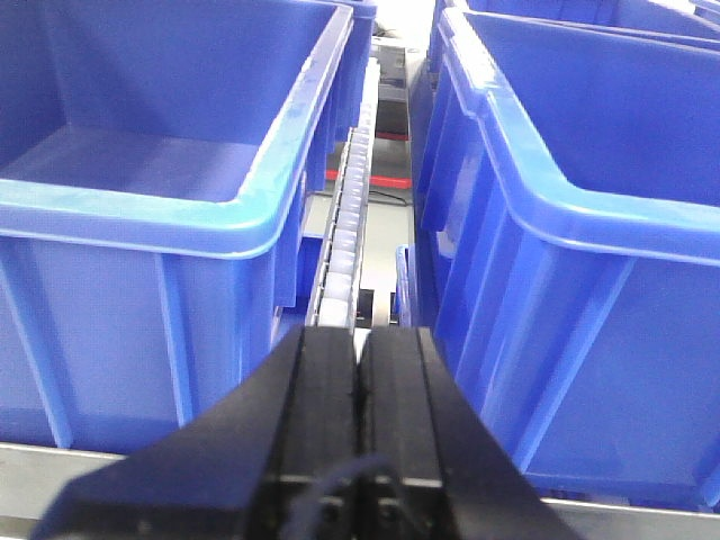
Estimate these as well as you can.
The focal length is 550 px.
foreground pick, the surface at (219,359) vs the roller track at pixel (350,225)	The surface at (219,359)
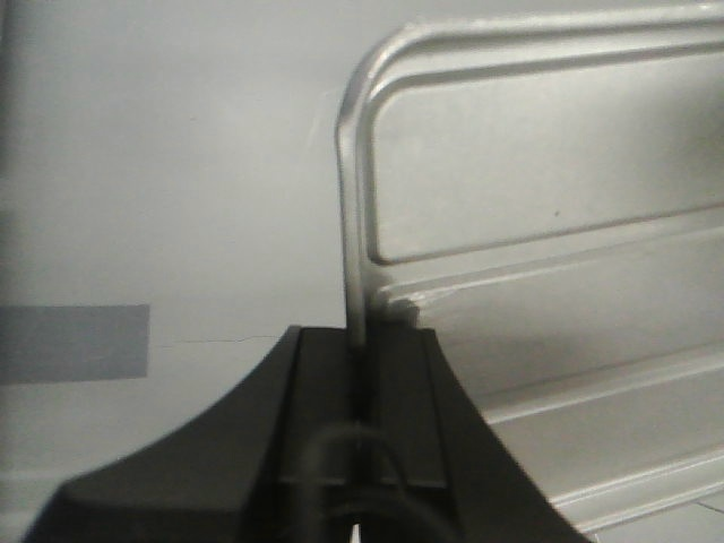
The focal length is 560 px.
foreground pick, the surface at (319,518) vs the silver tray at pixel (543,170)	The surface at (319,518)
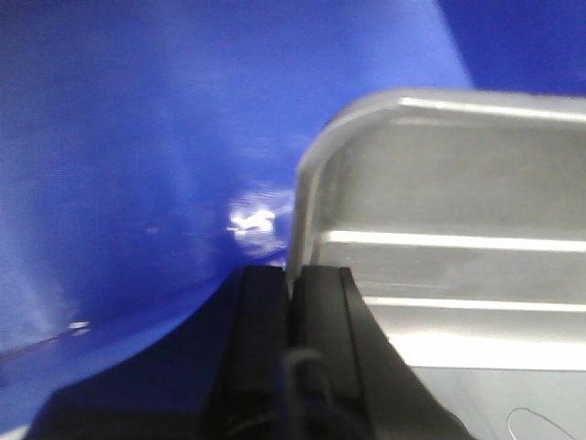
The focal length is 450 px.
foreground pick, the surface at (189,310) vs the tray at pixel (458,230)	The tray at pixel (458,230)
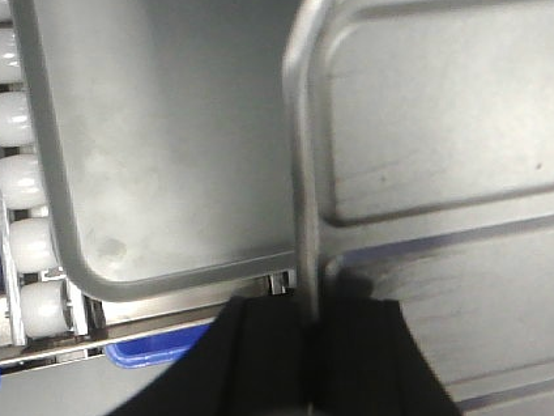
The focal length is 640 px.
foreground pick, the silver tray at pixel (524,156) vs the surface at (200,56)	The silver tray at pixel (524,156)
